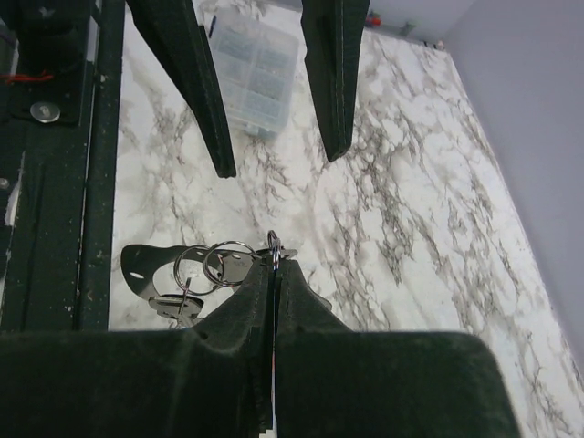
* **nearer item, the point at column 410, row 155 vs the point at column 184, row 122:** the point at column 184, row 122
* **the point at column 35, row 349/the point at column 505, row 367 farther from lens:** the point at column 505, row 367
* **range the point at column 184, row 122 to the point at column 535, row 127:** 64.1 cm
